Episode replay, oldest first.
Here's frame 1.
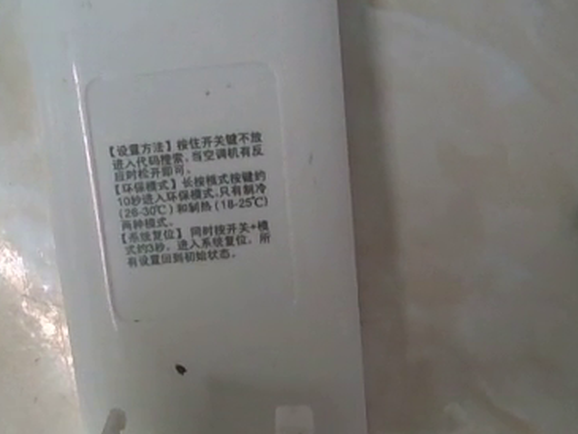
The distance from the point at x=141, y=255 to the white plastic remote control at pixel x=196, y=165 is 0.7 inches.
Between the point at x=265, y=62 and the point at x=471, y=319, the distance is 2.5 inches.
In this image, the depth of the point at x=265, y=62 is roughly 4.0 inches.
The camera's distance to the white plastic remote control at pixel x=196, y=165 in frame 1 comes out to 4.1 inches.
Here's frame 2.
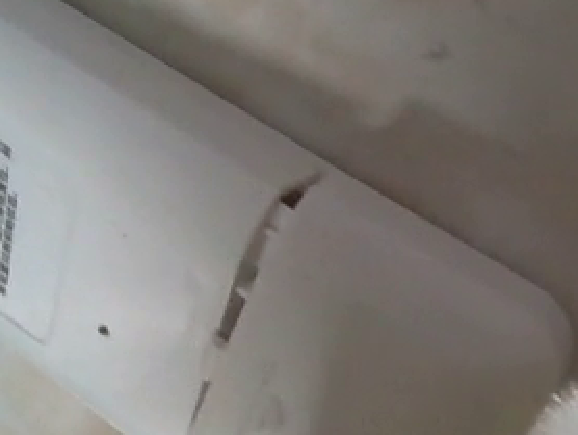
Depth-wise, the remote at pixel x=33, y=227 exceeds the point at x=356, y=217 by 0.8 inches.
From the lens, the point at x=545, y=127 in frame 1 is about 4.7 inches away.
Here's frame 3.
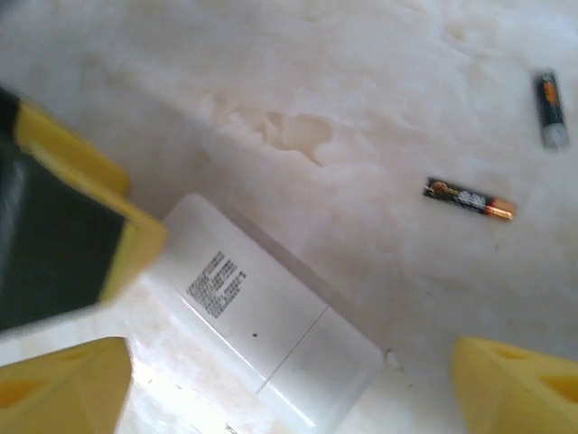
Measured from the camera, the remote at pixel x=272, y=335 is 6.4 inches away.
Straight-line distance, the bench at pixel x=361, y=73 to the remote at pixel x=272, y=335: 6.0 inches.
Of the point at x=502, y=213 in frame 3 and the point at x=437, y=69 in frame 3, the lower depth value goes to the point at x=502, y=213 in frame 3.
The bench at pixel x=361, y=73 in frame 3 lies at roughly 8.1 inches from the camera.
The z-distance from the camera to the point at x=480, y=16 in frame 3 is 8.1 inches.
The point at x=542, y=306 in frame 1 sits 4.9 inches from the camera.
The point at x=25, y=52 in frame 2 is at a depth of 4.5 inches.
